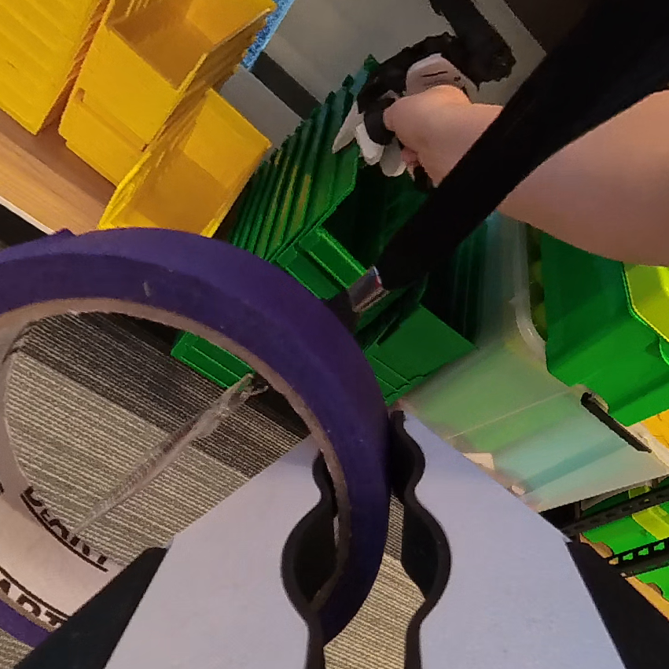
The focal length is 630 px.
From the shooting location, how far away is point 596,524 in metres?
1.12

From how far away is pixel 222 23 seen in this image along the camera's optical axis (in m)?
1.06

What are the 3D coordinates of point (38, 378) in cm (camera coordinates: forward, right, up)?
(81.4, -36.5, -6.5)

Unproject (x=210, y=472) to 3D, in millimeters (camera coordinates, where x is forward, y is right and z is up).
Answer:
(883, -176, -202)

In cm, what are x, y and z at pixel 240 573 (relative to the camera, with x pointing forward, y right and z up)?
(8.6, -1.4, -3.4)

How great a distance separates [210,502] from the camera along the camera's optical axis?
85.3 cm

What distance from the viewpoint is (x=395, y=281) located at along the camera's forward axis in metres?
0.41

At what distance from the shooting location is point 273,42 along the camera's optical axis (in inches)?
53.25

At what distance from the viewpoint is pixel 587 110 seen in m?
0.18

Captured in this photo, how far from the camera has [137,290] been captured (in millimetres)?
107

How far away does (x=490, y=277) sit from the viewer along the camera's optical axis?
0.92 meters

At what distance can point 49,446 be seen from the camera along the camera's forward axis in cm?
77.1
